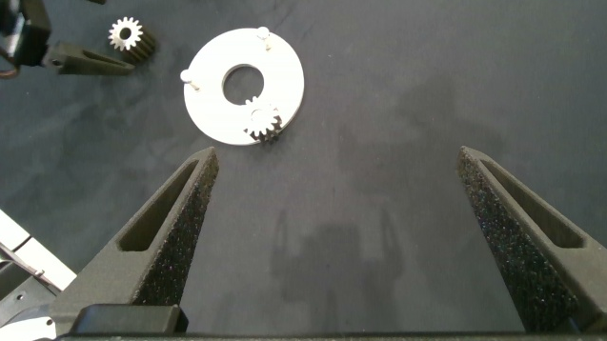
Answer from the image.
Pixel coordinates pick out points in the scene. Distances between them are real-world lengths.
(1) Distance from point [520, 201] to point [475, 172]?
Solution: 1.8 cm
(2) Work out how far point [149, 228] is from the camera's viewpoint.
Solution: 8.8 cm
(3) Is point [57, 68] or is point [520, 201] the farther one from the camera?
Solution: point [57, 68]
(4) Range to point [475, 172]?
Solution: 11.0 cm
(5) What's the depth of point [344, 108] in this frame?
Solution: 33.8 cm
